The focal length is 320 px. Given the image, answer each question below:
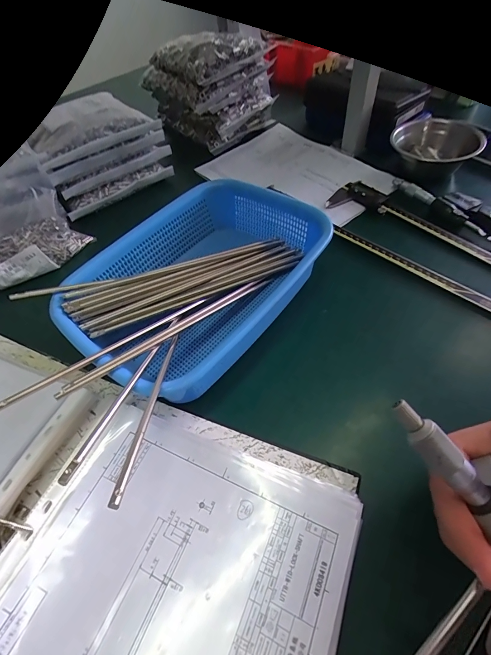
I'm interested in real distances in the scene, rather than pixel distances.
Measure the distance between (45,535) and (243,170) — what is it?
56.1 centimetres

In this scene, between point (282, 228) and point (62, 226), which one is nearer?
point (282, 228)

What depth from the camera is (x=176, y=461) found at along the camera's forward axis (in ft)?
0.91

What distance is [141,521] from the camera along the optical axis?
0.832ft

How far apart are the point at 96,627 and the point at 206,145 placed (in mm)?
650

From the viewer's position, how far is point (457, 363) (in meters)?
0.48

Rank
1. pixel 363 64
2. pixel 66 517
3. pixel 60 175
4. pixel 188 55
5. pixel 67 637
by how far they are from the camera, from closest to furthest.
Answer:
pixel 67 637 < pixel 66 517 < pixel 363 64 < pixel 60 175 < pixel 188 55

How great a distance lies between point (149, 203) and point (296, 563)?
0.58m

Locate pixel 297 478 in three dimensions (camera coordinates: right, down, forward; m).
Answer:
(0.041, 0.119, 0.257)

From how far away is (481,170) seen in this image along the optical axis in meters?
0.46

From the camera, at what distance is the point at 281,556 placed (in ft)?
0.76

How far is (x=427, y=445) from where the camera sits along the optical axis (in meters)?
0.18

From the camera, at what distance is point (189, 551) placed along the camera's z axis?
0.24 meters

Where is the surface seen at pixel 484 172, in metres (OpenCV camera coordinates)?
(0.342, -0.221, 0.463)

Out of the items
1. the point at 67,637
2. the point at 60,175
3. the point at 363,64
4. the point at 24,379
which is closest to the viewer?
the point at 67,637

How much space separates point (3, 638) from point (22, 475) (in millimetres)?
107

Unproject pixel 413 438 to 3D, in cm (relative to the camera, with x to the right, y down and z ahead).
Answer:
(9.4, 6.2, 18.0)

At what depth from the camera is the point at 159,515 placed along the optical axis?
25.5 cm

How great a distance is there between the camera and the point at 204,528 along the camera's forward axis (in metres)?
0.25

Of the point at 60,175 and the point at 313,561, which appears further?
the point at 60,175

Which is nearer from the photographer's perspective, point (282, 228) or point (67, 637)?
point (67, 637)

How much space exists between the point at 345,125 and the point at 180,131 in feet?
1.06

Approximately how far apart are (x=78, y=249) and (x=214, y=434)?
358 millimetres
